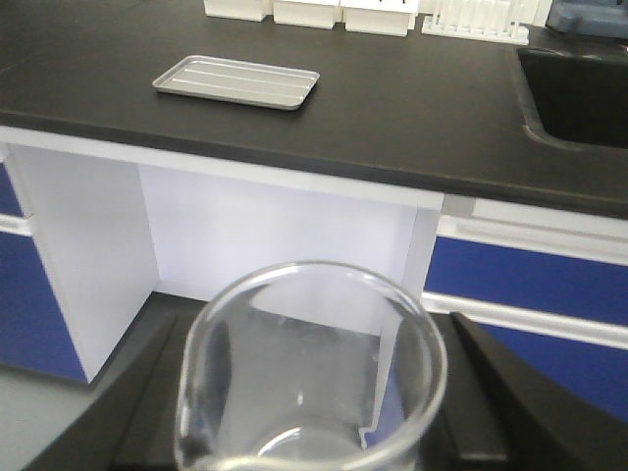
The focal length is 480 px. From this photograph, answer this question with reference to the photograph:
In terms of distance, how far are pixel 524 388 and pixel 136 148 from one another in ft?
2.170

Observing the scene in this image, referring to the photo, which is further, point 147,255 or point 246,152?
point 147,255

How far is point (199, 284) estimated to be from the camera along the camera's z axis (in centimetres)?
137.5

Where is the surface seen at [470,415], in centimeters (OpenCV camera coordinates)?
(2.8, 3.5, 8.7)

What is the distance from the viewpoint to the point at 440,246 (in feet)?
2.231

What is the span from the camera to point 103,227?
3.503ft

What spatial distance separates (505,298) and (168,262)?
3.066ft

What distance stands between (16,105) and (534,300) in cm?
79.2

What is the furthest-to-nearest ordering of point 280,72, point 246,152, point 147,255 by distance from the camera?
point 147,255 > point 280,72 > point 246,152

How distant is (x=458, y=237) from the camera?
0.665 m

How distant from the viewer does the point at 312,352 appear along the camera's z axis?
0.422 feet

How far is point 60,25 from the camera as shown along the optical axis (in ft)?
3.288

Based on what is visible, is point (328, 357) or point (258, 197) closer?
point (328, 357)

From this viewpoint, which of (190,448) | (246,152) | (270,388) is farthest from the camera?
(246,152)

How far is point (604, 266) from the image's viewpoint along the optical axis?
2.111 feet

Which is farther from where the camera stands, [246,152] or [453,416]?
[246,152]

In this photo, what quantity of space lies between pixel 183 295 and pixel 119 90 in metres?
0.792

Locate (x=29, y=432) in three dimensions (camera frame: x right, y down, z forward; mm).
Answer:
(-627, 472, 1084)

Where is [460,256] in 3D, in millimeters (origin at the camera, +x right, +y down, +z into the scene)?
(208, 52, 682)

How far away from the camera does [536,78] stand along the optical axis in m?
1.015

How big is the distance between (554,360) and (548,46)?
0.643 meters

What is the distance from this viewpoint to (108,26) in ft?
3.310
